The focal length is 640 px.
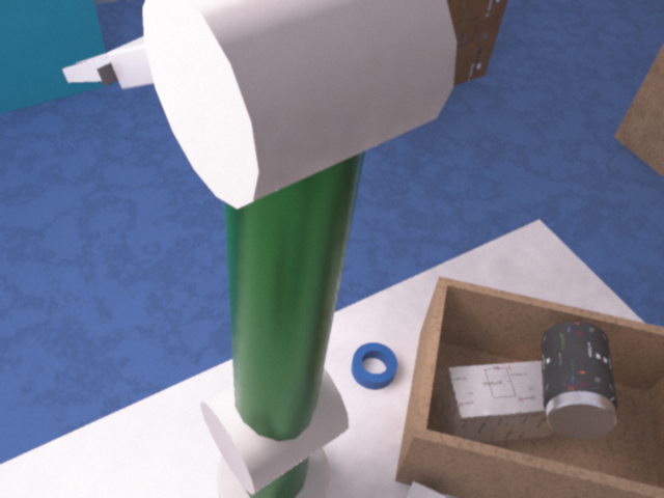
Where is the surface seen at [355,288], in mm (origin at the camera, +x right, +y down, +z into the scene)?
(61, 104, 1678)

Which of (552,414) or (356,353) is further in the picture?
(356,353)

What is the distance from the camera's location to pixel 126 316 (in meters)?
1.572

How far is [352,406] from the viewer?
75.8 centimetres

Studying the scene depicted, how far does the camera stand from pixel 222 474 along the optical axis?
0.661 m

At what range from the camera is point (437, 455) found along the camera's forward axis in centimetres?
63.3

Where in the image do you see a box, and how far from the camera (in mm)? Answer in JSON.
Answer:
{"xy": [493, 402], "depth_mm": 691}

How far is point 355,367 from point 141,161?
135.7 cm

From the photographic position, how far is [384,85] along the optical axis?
0.247m

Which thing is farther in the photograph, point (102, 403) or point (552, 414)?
point (102, 403)

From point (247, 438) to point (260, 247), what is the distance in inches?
9.62

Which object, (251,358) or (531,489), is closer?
(251,358)

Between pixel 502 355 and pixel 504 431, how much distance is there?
117mm

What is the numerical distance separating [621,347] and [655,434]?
0.375 feet

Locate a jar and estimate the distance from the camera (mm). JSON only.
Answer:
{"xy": [578, 381], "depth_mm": 630}

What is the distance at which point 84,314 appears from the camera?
1.567 meters

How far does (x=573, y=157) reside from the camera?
2.079m

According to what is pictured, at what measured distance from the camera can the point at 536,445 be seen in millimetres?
741

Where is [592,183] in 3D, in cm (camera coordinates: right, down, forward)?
(81.6, -20.6, 200.7)
